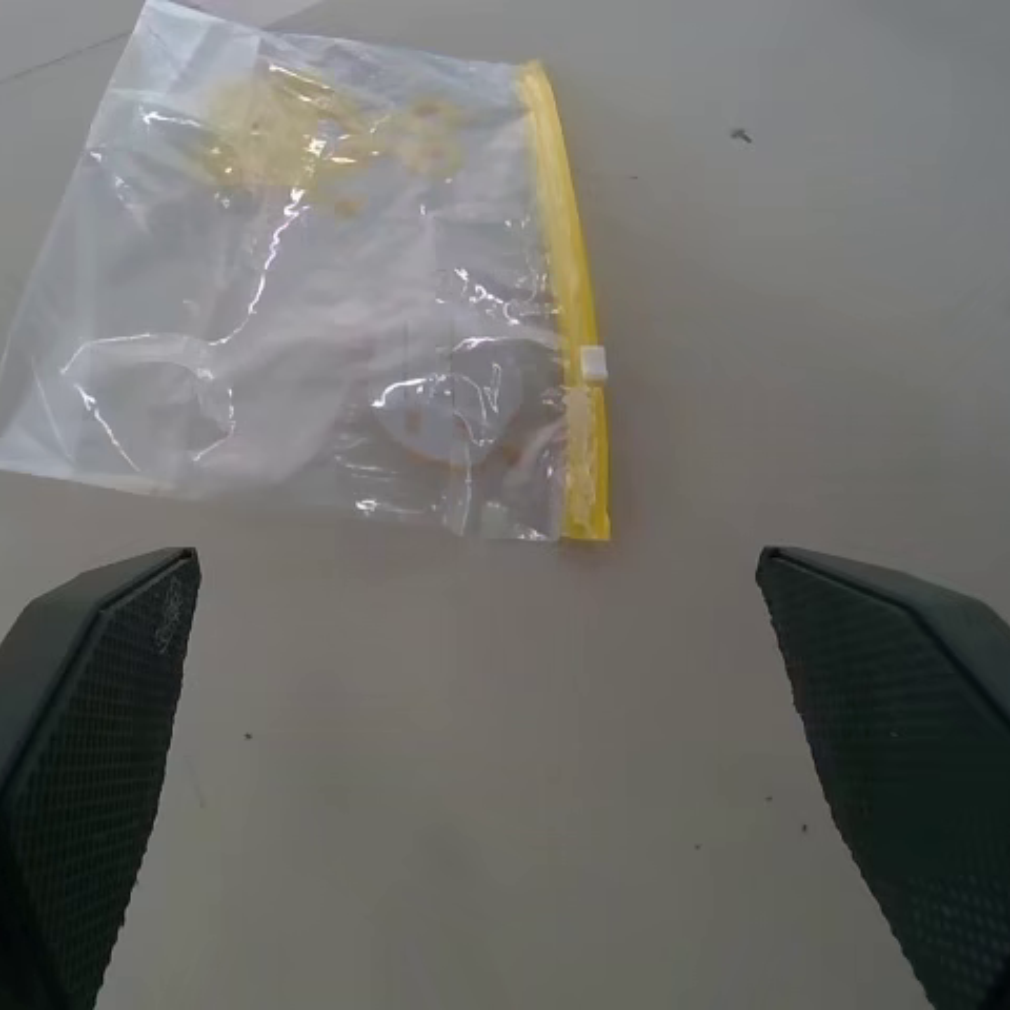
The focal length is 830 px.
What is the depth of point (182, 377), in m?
0.198
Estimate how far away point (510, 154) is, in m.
0.265
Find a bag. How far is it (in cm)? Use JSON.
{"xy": [310, 293], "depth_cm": 22.1}
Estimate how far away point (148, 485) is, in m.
0.182
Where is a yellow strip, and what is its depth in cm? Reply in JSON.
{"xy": [586, 415], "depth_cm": 20.0}
